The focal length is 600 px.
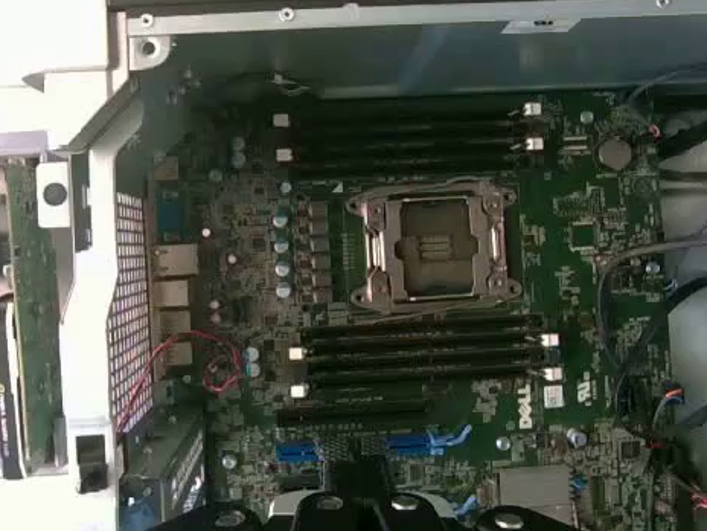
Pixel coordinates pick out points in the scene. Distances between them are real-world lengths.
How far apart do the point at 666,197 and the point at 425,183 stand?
159 millimetres

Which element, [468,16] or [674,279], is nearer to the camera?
[468,16]

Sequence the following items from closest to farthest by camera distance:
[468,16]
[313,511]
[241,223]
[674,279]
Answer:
[313,511] < [468,16] < [241,223] < [674,279]

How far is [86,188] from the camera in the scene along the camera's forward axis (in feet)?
0.725

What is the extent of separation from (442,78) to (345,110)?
0.063m

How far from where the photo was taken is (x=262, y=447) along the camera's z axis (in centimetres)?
36.3

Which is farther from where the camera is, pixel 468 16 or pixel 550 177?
pixel 550 177

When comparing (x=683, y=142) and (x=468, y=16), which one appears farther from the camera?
(x=683, y=142)

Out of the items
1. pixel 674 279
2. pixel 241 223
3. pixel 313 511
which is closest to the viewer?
pixel 313 511

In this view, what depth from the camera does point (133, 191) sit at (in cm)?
29.4

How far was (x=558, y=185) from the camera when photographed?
1.218ft

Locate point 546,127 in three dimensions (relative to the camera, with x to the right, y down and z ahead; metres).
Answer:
(0.116, -0.083, 0.363)

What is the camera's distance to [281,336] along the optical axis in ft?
1.184

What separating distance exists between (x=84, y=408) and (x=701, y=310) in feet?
1.208

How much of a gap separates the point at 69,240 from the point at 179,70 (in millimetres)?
94

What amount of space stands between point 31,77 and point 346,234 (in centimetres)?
19.7

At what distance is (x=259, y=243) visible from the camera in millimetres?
357

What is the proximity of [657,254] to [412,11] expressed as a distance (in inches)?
9.58

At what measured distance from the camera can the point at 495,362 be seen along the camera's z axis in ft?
1.209

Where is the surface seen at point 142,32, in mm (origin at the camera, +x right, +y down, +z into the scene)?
(-75, -83, 206)

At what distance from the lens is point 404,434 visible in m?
0.367

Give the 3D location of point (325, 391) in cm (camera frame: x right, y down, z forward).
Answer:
(-1.7, 7.5, 36.2)

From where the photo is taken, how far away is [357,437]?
1.199ft
